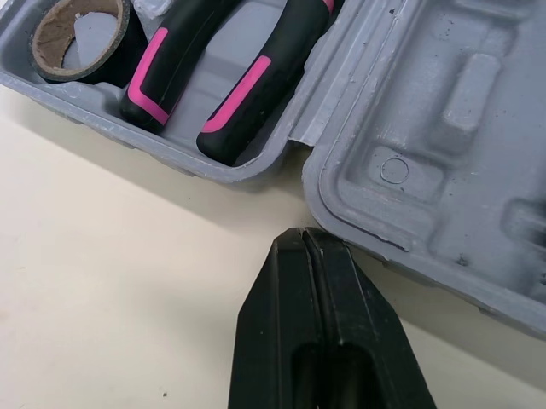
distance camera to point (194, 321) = 101 mm
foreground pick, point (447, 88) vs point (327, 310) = Point (327, 310)
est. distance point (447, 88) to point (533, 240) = 47 mm
